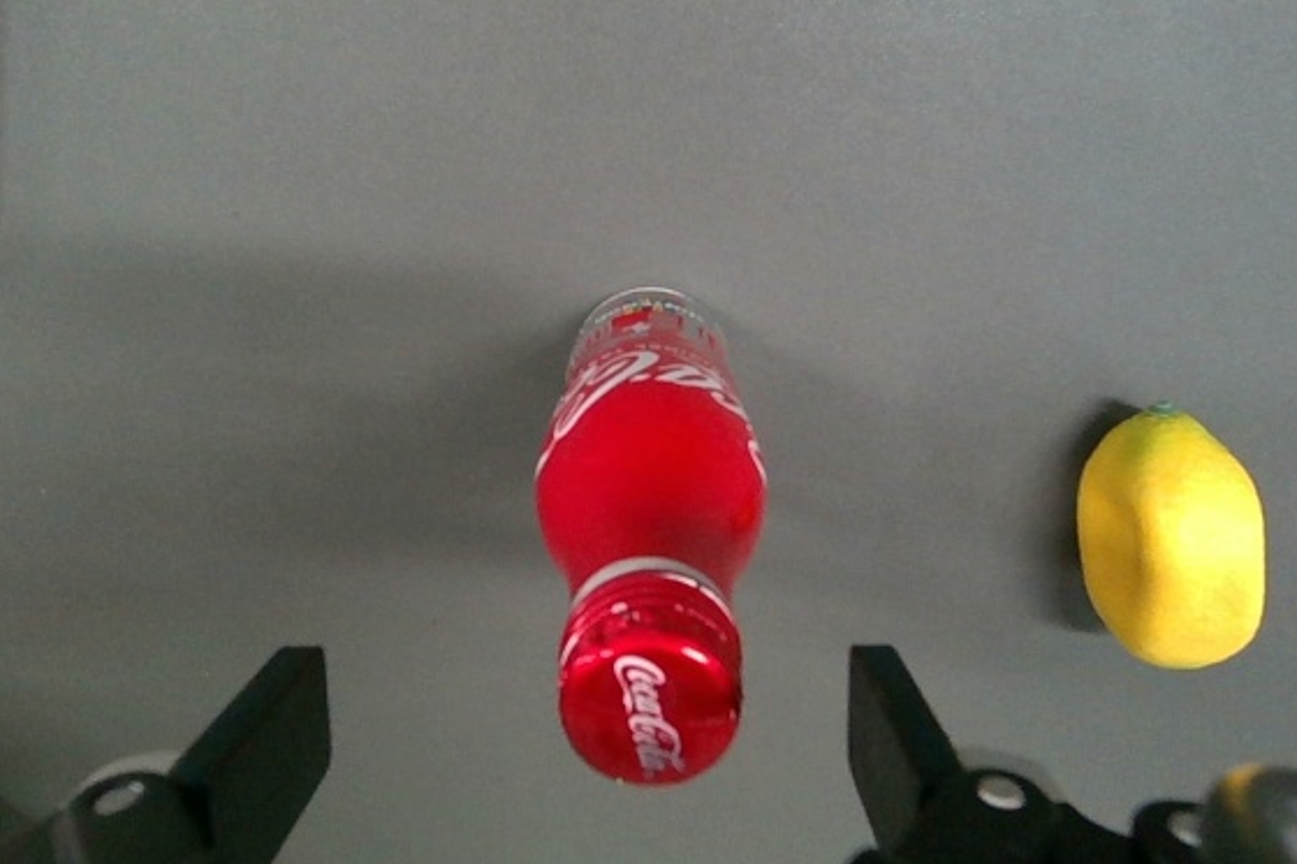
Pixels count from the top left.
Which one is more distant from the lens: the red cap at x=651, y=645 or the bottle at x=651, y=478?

The bottle

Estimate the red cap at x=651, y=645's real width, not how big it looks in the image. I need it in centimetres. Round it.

About 2cm

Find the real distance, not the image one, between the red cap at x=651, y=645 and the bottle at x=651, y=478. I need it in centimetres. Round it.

About 5cm

